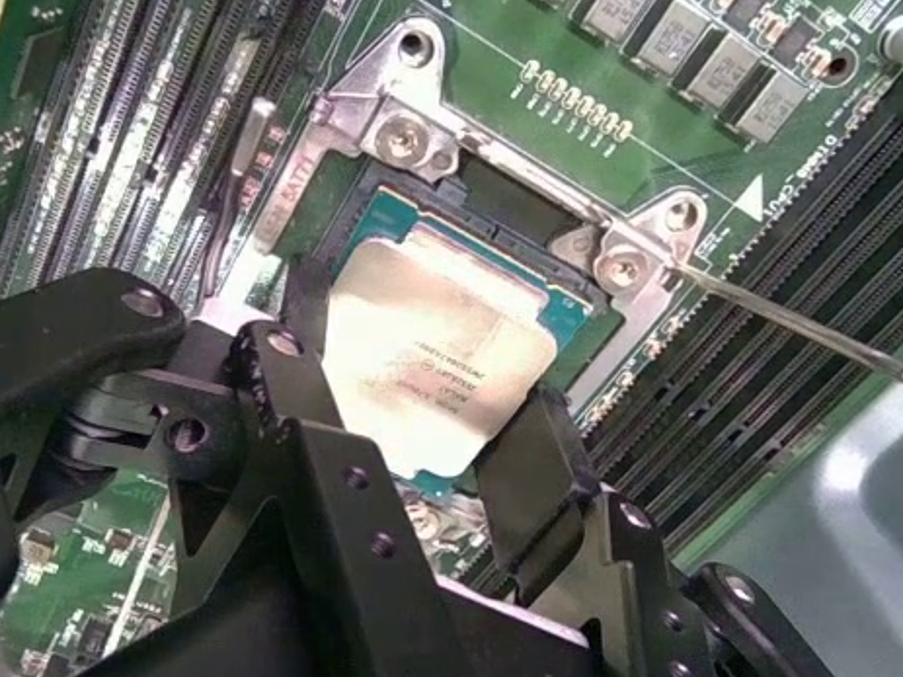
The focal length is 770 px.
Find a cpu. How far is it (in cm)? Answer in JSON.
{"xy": [431, 346], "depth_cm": 14.3}
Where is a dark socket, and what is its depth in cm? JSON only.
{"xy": [480, 221], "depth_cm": 13.8}
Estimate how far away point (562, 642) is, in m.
0.089
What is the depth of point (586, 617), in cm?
9.8
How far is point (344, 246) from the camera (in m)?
0.139
